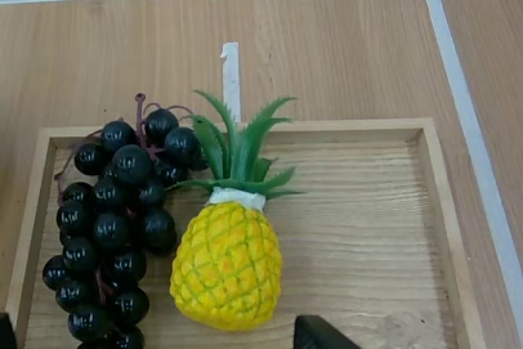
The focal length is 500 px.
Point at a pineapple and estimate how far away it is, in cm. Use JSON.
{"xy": [226, 278], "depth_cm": 24.0}
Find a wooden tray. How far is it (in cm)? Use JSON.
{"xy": [371, 241], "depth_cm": 30.3}
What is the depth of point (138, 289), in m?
0.272
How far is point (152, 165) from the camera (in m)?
0.279
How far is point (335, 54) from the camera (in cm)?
37.9
